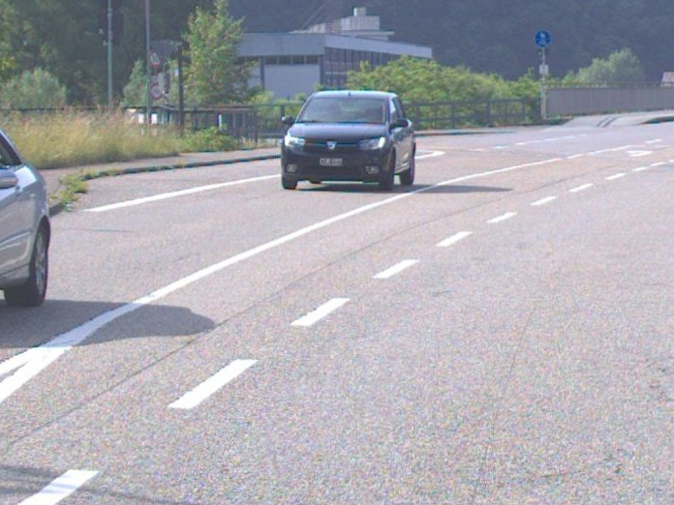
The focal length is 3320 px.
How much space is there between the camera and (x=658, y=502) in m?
11.7

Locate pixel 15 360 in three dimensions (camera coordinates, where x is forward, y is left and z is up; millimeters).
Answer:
(17515, 1682, -562)

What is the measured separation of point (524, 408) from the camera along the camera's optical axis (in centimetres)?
1517

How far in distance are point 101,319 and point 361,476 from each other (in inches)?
322

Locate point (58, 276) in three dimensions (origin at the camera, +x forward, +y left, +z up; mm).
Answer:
(24644, 2052, -173)

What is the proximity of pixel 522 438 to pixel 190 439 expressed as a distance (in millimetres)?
1402

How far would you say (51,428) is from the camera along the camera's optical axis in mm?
13983

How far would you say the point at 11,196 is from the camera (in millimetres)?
21619

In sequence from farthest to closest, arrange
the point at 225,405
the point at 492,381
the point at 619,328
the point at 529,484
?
the point at 619,328 → the point at 492,381 → the point at 225,405 → the point at 529,484

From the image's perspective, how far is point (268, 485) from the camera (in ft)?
39.8

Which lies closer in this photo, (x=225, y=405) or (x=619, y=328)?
(x=225, y=405)

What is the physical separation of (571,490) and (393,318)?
8.96 m

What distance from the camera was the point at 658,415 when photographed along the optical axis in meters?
15.0

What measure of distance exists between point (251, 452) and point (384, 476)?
1.00m

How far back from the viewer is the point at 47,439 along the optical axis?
1353cm

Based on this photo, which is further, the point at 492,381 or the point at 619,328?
the point at 619,328

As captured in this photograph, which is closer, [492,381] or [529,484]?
[529,484]

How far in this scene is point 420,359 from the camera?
17.9m

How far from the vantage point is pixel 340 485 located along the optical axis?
12.2 metres

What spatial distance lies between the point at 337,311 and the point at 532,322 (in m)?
1.46

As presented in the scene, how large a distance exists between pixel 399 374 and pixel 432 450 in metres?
3.49

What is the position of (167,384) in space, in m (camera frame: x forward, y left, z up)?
(16.17, 0.82, -0.63)

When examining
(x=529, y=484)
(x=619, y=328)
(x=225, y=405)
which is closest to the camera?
(x=529, y=484)
